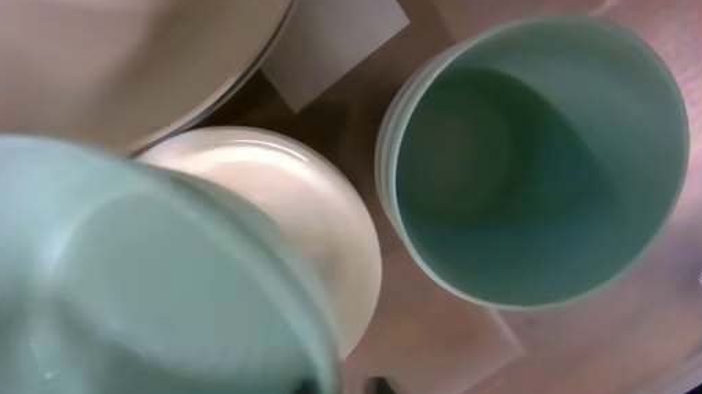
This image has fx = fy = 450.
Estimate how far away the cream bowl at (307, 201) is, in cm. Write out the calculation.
Real span ≈ 10.7 cm
Edge pixels: (204, 129), (377, 300)
Apparent span = √((377 - 204)² + (300 - 129)²) = 243 px
Depth = focal length × real span / apparent span = 450 × 10.7 / 243 = 19.8 cm
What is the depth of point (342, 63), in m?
0.221
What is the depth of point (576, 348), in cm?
28.0
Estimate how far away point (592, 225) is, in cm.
13.9
